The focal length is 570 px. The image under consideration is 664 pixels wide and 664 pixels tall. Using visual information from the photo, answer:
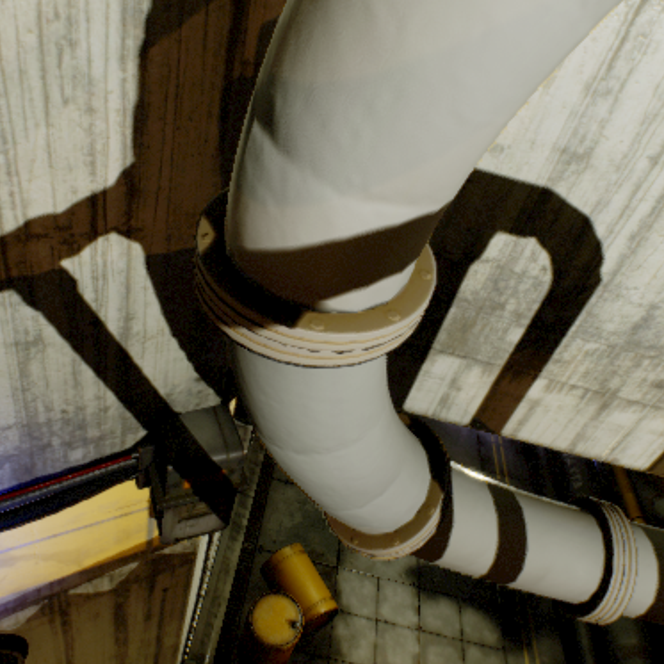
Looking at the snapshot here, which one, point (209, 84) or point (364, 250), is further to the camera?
point (209, 84)

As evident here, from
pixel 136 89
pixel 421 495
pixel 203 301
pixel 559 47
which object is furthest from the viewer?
pixel 421 495

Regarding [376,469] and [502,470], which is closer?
[376,469]

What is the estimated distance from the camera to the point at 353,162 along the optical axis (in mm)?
1062

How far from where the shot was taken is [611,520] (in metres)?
3.07

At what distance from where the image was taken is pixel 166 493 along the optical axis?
3167 millimetres

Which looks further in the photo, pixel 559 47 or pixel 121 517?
pixel 121 517

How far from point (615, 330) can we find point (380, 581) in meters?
8.73

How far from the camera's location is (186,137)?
219cm

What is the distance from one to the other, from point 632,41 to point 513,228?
77 centimetres

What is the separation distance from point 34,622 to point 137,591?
2.45ft

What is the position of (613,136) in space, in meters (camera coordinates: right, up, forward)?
(1.05, 0.73, 2.15)

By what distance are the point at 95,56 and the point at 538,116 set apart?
1.58 meters

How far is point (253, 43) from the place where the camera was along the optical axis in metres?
2.06

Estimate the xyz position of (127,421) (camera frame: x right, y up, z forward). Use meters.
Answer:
(-1.14, -0.49, 3.12)

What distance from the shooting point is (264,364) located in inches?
60.4

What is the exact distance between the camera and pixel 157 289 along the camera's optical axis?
8.59 ft

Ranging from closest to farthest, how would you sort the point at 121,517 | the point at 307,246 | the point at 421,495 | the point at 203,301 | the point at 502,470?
1. the point at 307,246
2. the point at 203,301
3. the point at 421,495
4. the point at 121,517
5. the point at 502,470

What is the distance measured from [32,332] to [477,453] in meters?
11.9

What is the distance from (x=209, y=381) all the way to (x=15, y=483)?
115 centimetres

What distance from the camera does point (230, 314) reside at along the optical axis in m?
1.35

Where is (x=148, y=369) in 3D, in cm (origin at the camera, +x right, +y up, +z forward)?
(-96, -19, 294)

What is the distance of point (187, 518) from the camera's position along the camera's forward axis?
3.44 metres
